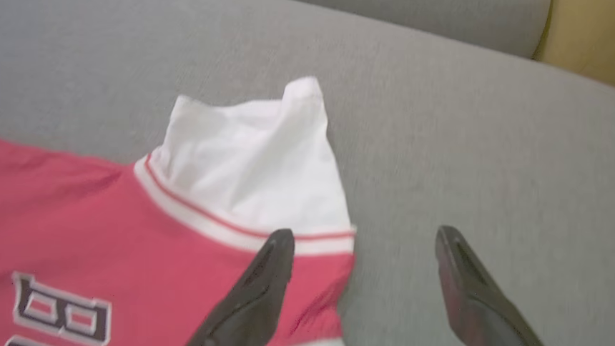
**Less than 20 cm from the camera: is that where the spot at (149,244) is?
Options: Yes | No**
No

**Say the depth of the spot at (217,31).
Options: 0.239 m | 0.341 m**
0.341 m

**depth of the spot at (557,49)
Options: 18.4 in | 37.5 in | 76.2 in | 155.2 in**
18.4 in

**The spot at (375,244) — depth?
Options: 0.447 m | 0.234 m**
0.234 m

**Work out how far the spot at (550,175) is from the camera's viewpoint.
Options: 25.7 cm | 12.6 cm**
25.7 cm

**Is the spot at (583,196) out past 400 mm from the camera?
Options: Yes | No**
No

